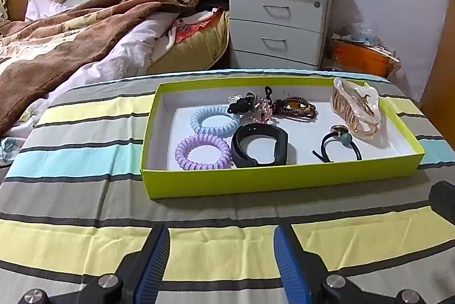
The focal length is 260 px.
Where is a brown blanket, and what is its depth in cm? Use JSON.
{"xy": [13, 70], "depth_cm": 55.7}
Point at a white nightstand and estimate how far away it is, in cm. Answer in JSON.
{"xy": [278, 19], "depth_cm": 89.4}
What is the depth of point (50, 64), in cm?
57.9
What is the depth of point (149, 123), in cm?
24.9
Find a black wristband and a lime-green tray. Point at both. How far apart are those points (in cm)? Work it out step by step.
Black wristband: at (242, 159), depth ≈ 23.0 cm
Lime-green tray: at (180, 183), depth ≈ 20.8 cm
Difference across the image ≈ 5.4 cm
Depth difference = 23.0 - 20.8 = 2.2 cm
Distance = sqrt(difference across the image^2 + depth difference^2) = sqrt(5.4^2 + 2.2^2) = 5.8 cm
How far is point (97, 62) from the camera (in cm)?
60.0
